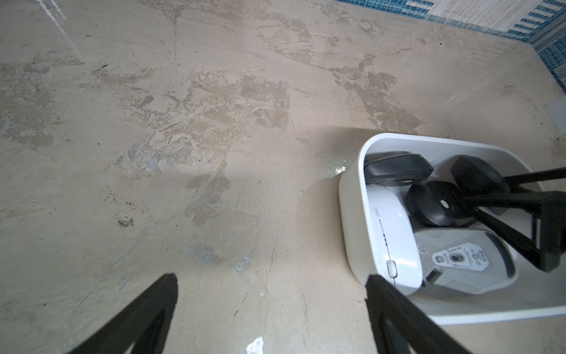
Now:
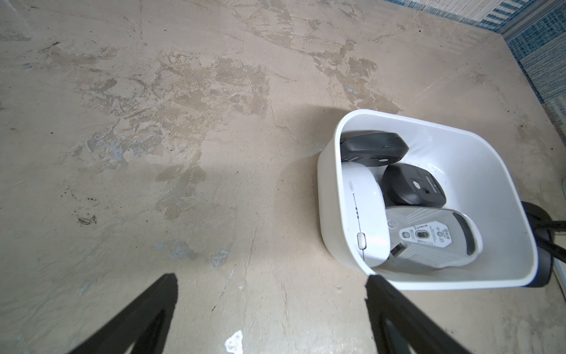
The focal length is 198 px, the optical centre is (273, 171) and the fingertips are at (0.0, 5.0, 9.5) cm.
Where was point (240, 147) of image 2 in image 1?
[262, 158]
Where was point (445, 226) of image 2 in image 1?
[480, 247]
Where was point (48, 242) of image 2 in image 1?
[93, 241]
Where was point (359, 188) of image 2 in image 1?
[384, 212]
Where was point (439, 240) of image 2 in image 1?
[475, 263]
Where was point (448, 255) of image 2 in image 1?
[487, 278]
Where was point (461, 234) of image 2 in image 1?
[498, 255]
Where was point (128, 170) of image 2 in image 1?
[162, 178]
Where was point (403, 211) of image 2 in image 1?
[433, 234]
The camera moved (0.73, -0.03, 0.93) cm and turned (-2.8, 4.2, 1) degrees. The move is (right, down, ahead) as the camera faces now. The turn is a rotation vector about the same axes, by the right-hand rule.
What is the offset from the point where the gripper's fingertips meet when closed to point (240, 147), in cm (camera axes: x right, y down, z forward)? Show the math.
Match in image 1: (262, 158)
Lens distortion: small
With the camera's turn undone = (262, 158) rotated by (2.8, -4.2, -1) degrees = (247, 148)
Disparity in x = 247 - 240 = 7 px, too small to triangulate
Estimated depth: about 23.0 cm
Right of the camera: about -3.9 cm
Down from the camera: about -2.6 cm
From the fingertips = (right, down, depth) - fingertips = (-3.9, -2.6, 23.0) - (0.0, 5.0, 9.5) = (-3.9, -7.6, 13.5) cm
Would closing now pinch that exact spot? no
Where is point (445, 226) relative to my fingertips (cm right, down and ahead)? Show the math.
Match in image 1: (480, 247)
Lens distortion: small
With the camera's turn undone = (480, 247) rotated by (2.8, -4.2, -1) degrees = (450, 228)
Disparity in x = 450 - 445 = 5 px, too small to triangulate
Estimated depth: about 20.6 cm
Right of the camera: about 18.0 cm
Down from the camera: about 5.3 cm
From the fingertips = (right, down, depth) - fingertips = (18.0, 5.3, 20.6) - (0.0, 5.0, 9.5) = (18.0, 0.3, 11.1) cm
Would closing now pinch that exact spot? no
